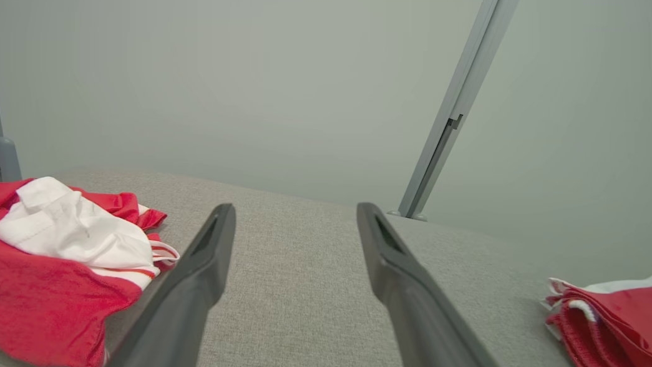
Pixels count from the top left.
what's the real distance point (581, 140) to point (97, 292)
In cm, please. The distance is about 90.9cm.
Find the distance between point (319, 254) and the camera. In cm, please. 33.0cm from the camera.
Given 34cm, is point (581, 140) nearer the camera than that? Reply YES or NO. NO
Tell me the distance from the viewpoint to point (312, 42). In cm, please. 57.7cm, roughly.
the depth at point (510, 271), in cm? Maybe 39.7cm.
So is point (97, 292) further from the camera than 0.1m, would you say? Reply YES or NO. YES
